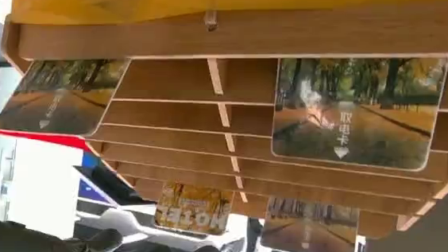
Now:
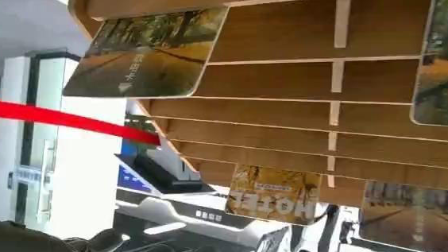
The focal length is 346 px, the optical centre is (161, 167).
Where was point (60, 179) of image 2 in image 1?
[18, 190]
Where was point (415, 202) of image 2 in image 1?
[305, 215]
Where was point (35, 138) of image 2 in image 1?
out of view
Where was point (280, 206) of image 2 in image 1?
[198, 219]
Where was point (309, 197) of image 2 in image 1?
[222, 211]
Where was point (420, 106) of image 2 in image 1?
[276, 141]
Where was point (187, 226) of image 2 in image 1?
[149, 237]
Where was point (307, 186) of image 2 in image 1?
[221, 201]
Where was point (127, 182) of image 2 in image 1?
[88, 193]
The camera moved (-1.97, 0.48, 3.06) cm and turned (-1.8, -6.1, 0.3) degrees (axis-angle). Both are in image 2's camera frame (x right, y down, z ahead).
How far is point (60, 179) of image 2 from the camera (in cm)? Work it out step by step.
In image 1: (18, 190)
Lens distortion: small
With the camera's turn undone = (18, 190) rotated by (1.8, 6.1, -0.3) degrees = (60, 179)
Shift in x = 60 - 60 = 0 px, too small to triangulate
Depth by eye ~ 344.2 cm
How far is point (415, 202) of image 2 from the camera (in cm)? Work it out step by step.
In image 1: (305, 215)
Lens distortion: small
With the camera's turn undone = (305, 215) rotated by (1.8, 6.1, -0.3) degrees = (350, 205)
Shift in x = 350 - 415 = -65 px
Pixels from centre = 350 - 161 = 189 px
Depth = (focal length * move right - pixels from centre * move ahead) / shift = (346 * (-1.97) - 189 * 3.06) / (-65) = (-681.62 - 578.34) / (-65) = -1259.96 / (-65) = 19.4 cm
